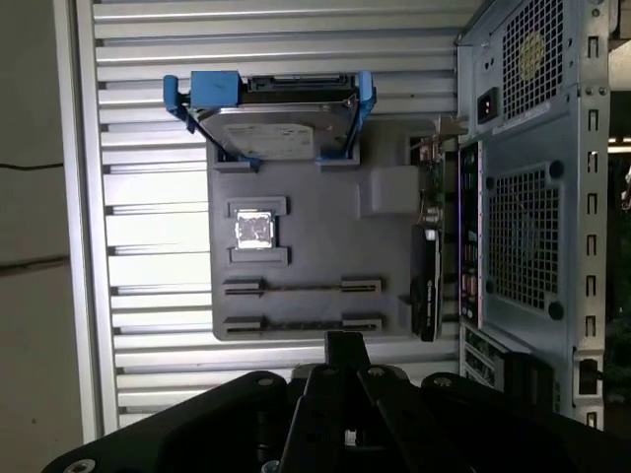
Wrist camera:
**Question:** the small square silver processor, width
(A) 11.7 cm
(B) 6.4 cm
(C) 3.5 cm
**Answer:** (C) 3.5 cm

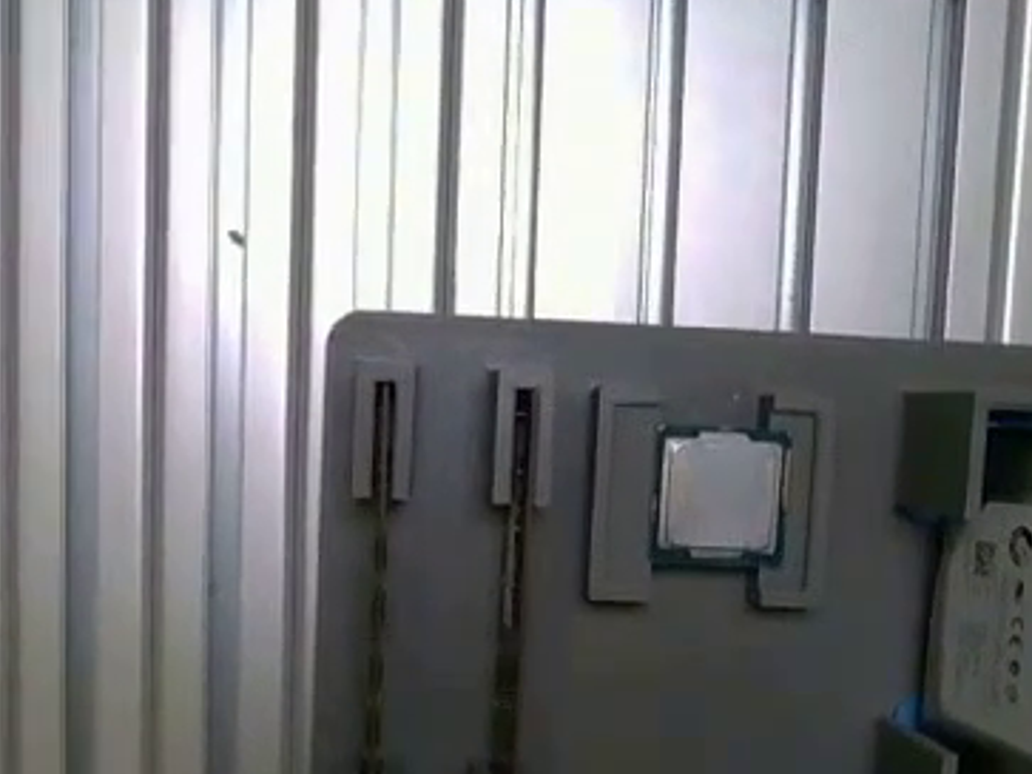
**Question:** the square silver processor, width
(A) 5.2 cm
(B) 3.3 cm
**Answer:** (B) 3.3 cm

